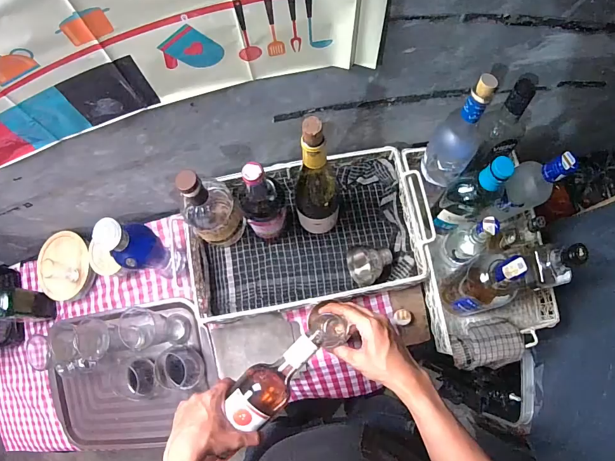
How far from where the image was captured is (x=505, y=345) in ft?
1.954

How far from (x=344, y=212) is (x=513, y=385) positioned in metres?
0.599

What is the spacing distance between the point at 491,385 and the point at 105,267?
0.948m

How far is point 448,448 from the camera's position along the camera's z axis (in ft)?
1.317

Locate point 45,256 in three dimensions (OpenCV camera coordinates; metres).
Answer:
(-0.626, 0.046, 0.780)

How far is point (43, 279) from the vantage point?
750 millimetres

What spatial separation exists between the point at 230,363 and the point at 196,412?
0.234 metres

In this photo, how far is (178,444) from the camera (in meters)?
0.419

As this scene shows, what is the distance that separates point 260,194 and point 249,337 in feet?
0.963

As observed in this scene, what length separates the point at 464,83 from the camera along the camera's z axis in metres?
0.555

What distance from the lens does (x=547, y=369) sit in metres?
0.746

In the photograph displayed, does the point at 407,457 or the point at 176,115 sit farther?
the point at 176,115

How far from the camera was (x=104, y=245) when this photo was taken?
560 mm

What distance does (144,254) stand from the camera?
64.2 cm

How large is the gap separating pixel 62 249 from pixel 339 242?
625 millimetres

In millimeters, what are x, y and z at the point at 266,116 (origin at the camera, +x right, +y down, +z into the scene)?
(-63, -172, 572)

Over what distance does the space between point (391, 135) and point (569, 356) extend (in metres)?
0.590

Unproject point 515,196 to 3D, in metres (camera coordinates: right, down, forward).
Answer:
(0.335, -0.062, 0.571)

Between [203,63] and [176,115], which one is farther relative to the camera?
[176,115]

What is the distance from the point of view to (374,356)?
0.478m
